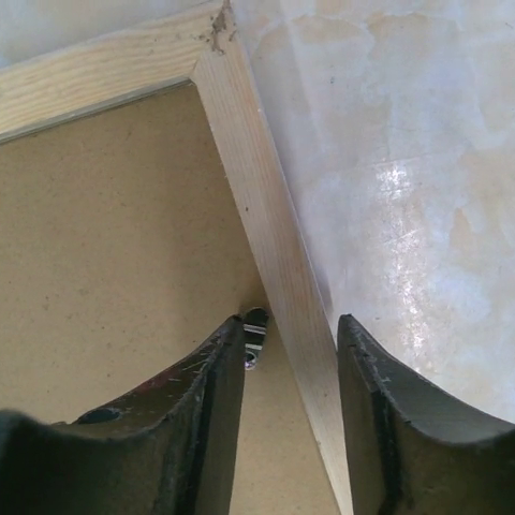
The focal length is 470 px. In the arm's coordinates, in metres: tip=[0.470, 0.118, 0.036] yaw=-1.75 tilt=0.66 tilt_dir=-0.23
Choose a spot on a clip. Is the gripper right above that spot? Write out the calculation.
Clip: pixel (254, 327)
Going straight down, the gripper lands at: (291, 324)
Offset right in the image ≈ -0.012 m
Offset up in the image ≈ -0.002 m
Image right, in the arm's axes = (cos(yaw), sin(yaw)) = (cos(-1.75), sin(-1.75)) = (-0.178, -0.984)
Image up, in the arm's axes = (-sin(yaw), cos(yaw)) = (0.984, -0.178)
Move = offset right × image right + offset up × image up = -0.012 × (-0.178, -0.984) + (-0.002) × (0.984, -0.178) = (0.000, 0.012) m
Goal = tip + move = (0.470, 0.118) + (0.000, 0.012) = (0.470, 0.130) m
Length of the move = √(0.000² + 0.012²) = 0.012 m
Lined up (within 0.02 m)? 0.012 < 0.02, so yes
